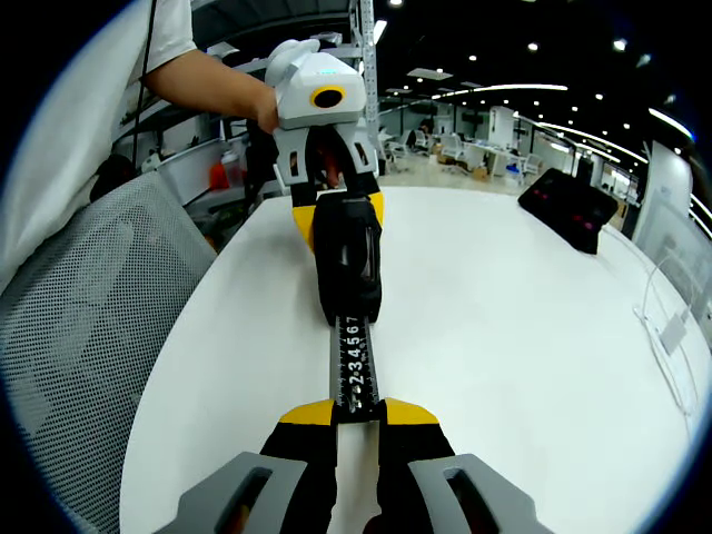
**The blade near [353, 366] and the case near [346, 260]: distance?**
roughly 67mm

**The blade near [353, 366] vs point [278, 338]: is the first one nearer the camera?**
yep

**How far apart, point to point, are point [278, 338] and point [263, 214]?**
Somewhere around 307mm.

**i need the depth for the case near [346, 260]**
Its depth is about 153mm.

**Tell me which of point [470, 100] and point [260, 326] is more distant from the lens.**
The more distant is point [470, 100].

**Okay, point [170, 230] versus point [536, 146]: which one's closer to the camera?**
The closer one is point [170, 230].

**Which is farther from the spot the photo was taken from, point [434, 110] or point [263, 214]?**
The more distant is point [434, 110].

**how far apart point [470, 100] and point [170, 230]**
6370mm or so.

